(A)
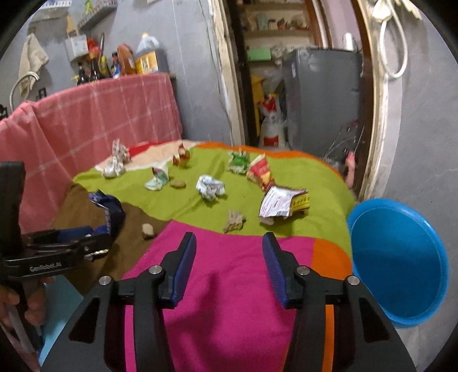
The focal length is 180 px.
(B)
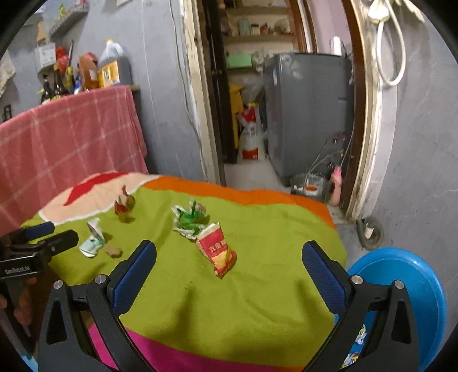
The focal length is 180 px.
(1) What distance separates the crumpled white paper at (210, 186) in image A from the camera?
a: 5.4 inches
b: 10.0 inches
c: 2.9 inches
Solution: b
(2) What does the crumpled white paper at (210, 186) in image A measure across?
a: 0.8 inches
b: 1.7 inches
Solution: b
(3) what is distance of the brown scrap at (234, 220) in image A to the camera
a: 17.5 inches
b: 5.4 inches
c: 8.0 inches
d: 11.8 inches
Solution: c
